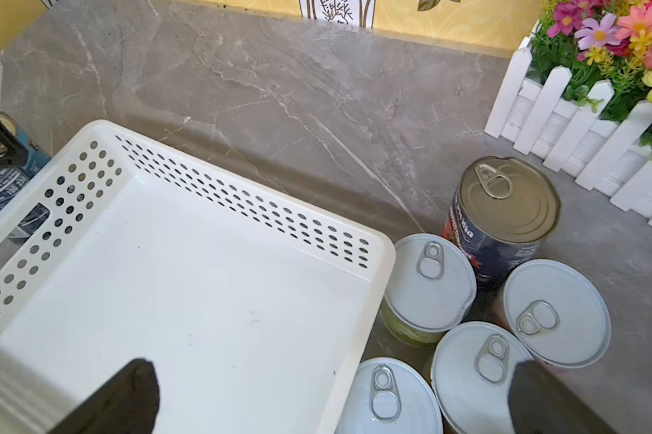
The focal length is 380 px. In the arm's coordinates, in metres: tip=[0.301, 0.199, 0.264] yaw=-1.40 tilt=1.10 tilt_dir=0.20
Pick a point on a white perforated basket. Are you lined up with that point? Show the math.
White perforated basket: pixel (182, 268)
Where the gripper would land, going straight down: (345, 432)
Error right in the image ≈ -0.165 m
Error up in the image ≈ 0.134 m
Image right, in the arm's axes = (cos(yaw), sin(yaw)) = (cos(-1.40), sin(-1.40)) = (0.170, -0.985)
Image up, in the arm's axes = (-sin(yaw), cos(yaw)) = (0.985, 0.170)
Move = error right × image right + error up × image up = -0.165 × (0.170, -0.985) + 0.134 × (0.985, 0.170) = (0.104, 0.185) m
Target = tip + move = (0.301, 0.199) + (0.104, 0.185) = (0.405, 0.384) m
Length of the move = √(0.104² + 0.185²) = 0.212 m
Lined up (within 0.02 m)? 0.212 ≥ 0.02, so no
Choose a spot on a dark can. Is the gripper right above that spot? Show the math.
Dark can: pixel (506, 201)
Where the gripper would land, going straight down: (345, 432)
Error right in the image ≈ 0.127 m
Error up in the image ≈ 0.135 m
Image right, in the arm's axes = (cos(yaw), sin(yaw)) = (cos(-1.40), sin(-1.40)) = (0.170, -0.985)
Image up, in the arm's axes = (-sin(yaw), cos(yaw)) = (0.985, 0.170)
Move = error right × image right + error up × image up = 0.127 × (0.170, -0.985) + 0.135 × (0.985, 0.170) = (0.155, -0.102) m
Target = tip + move = (0.301, 0.199) + (0.155, -0.102) = (0.456, 0.097) m
Length of the move = √(0.155² + (-0.102)²) = 0.186 m
Lined up (within 0.02 m)? 0.186 ≥ 0.02, so no
